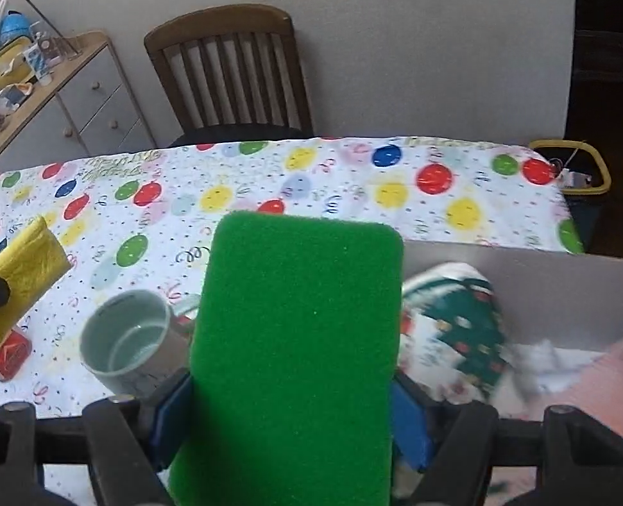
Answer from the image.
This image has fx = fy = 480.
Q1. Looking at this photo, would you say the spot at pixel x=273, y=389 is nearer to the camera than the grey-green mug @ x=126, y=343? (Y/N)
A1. Y

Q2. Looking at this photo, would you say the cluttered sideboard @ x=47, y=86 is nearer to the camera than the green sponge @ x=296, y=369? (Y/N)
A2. N

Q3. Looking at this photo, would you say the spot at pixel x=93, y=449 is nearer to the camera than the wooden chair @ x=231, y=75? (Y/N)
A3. Y

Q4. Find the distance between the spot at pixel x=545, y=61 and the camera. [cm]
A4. Approximately 110.8 cm.

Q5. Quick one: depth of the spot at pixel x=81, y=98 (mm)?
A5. Depth: 1118 mm.

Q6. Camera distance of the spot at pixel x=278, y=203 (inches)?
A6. It's roughly 21.8 in from the lens.

